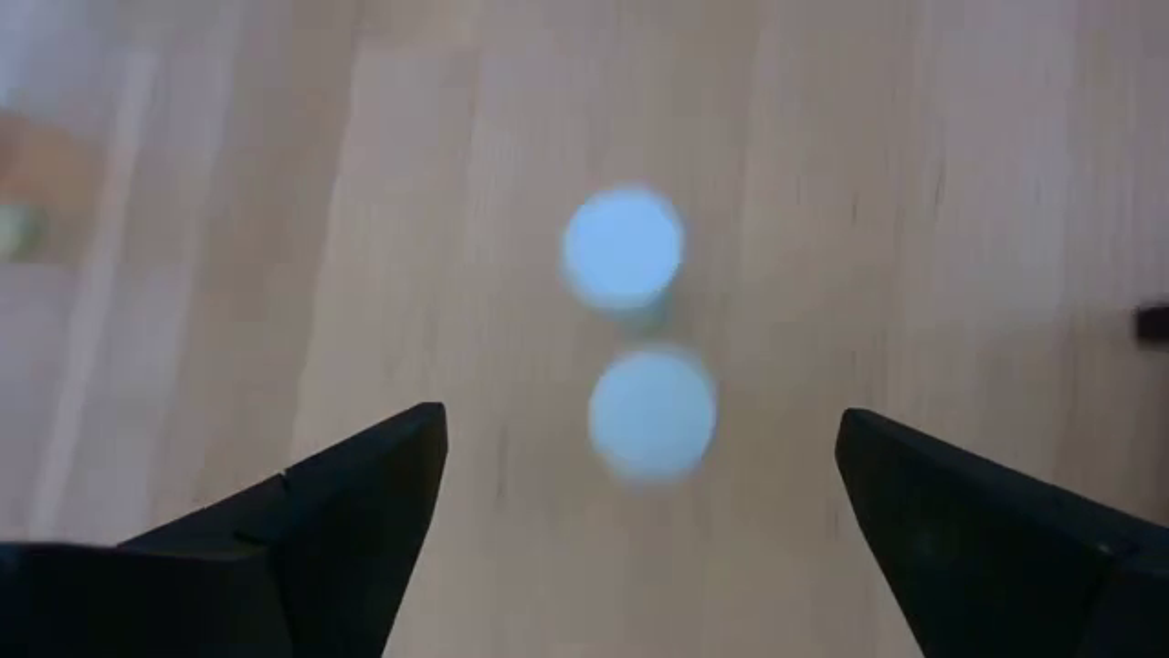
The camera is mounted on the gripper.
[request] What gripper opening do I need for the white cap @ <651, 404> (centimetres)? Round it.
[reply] 3
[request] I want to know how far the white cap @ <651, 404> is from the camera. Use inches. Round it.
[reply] 5
